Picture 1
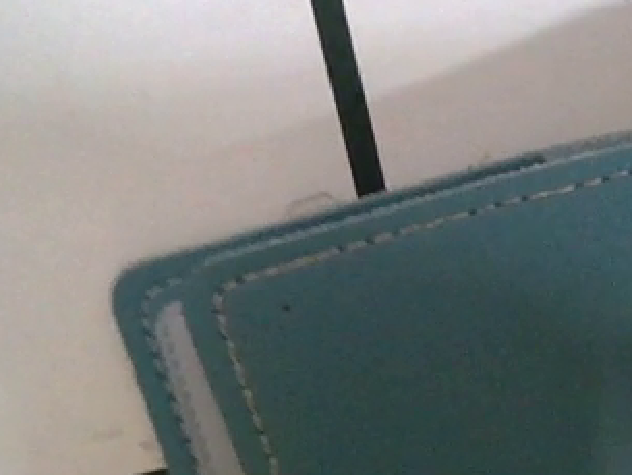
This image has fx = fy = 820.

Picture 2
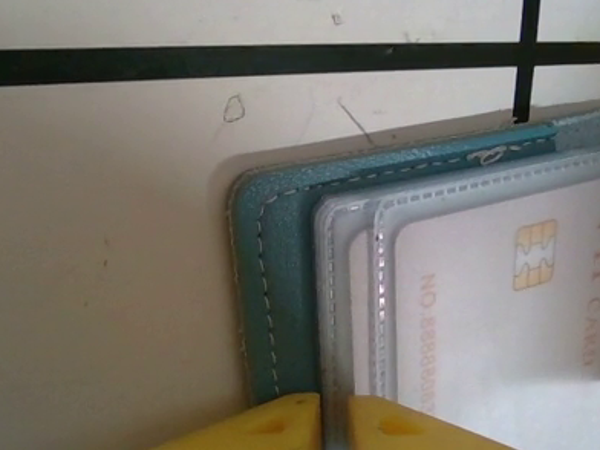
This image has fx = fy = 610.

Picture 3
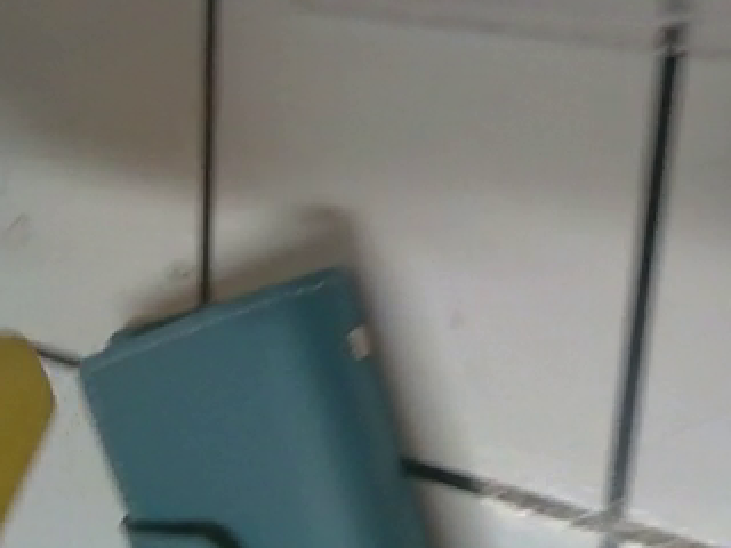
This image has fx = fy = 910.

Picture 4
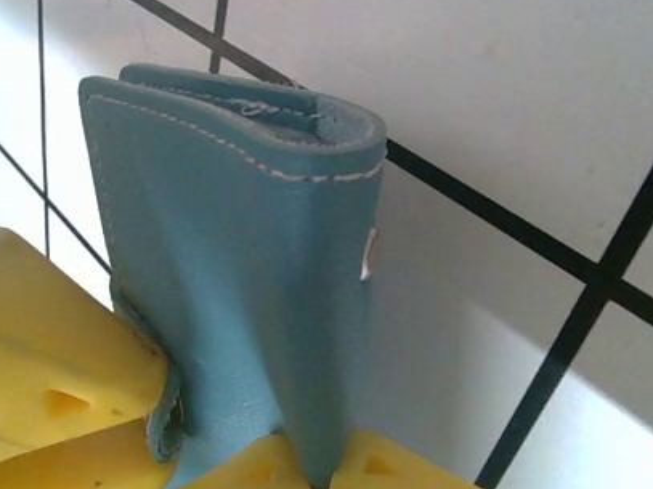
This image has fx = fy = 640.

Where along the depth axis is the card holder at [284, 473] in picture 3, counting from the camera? 0.177m
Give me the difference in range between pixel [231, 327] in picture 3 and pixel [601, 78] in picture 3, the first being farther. 0.029m
